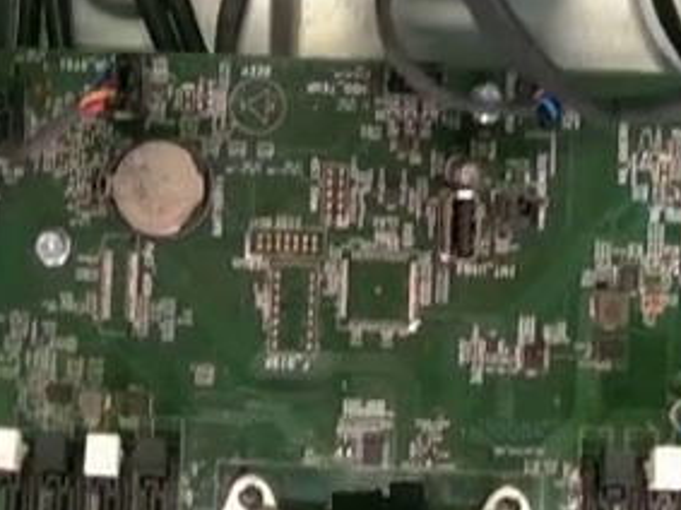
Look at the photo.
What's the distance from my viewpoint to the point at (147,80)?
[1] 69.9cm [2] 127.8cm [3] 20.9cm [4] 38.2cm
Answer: 3
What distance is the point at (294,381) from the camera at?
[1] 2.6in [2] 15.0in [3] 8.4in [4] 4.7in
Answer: 3
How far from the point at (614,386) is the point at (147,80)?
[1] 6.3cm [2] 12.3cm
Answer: 2
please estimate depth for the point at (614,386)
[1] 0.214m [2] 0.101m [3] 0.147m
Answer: 1
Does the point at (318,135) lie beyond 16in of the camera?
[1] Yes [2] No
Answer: 2
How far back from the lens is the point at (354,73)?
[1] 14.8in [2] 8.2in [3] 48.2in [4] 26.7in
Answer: 2
